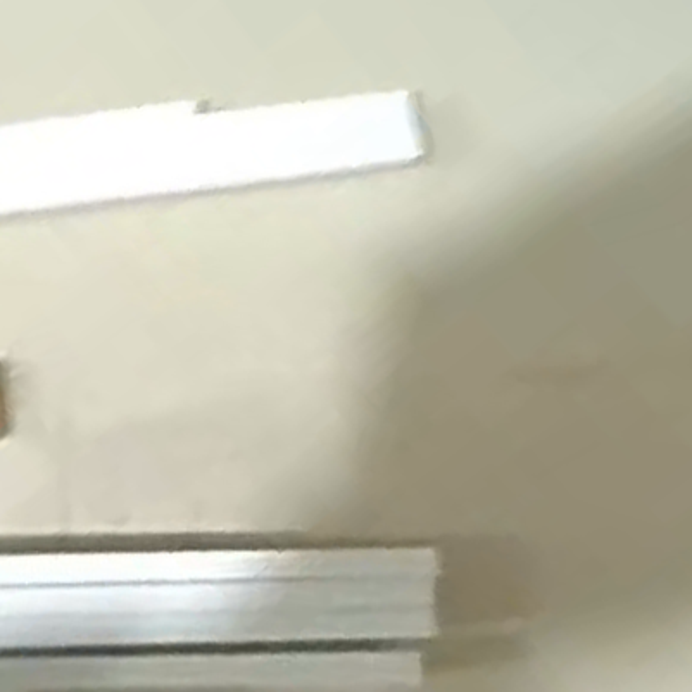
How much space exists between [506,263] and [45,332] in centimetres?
30.9

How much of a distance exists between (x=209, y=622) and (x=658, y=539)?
273mm

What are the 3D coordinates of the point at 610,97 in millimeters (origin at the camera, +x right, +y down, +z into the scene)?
(178, -169, 871)

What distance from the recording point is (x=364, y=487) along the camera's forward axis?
80.6 cm

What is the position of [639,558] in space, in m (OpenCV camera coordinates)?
(0.169, 0.122, 0.789)

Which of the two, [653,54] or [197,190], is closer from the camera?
[197,190]

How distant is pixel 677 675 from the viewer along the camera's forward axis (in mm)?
756

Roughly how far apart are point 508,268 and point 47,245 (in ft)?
1.005

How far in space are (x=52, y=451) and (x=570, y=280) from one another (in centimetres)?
35.3

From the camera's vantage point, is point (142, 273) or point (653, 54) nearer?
point (142, 273)

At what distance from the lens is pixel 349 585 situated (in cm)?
71.8

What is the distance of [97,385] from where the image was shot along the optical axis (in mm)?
756

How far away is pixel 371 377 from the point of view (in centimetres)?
79.8

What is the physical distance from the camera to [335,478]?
78.5 cm

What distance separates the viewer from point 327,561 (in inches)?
28.39

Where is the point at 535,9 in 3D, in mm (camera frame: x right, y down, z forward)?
(130, -232, 873)

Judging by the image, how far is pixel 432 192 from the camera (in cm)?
81.7

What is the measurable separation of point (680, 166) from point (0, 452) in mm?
477

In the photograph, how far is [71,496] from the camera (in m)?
0.749

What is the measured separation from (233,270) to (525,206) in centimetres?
21.1
